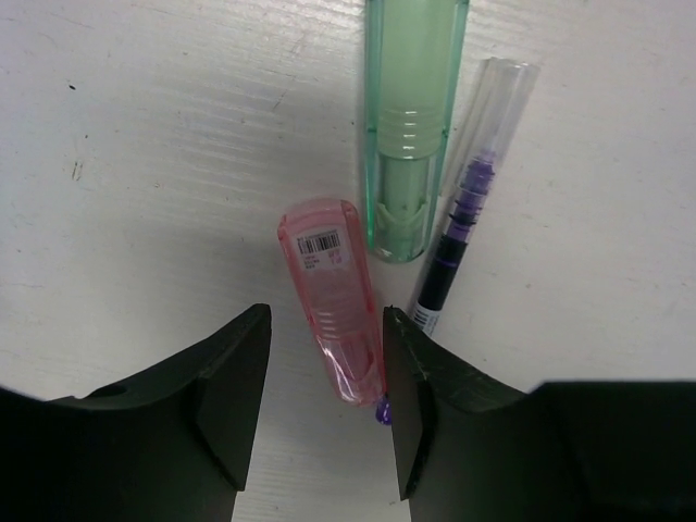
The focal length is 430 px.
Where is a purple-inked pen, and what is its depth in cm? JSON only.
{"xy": [506, 81], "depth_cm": 12.9}
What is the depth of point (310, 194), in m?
0.143
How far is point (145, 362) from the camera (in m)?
0.172
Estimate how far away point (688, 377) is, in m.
0.181
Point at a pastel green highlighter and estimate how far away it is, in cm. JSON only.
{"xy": [414, 35], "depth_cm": 11.4}
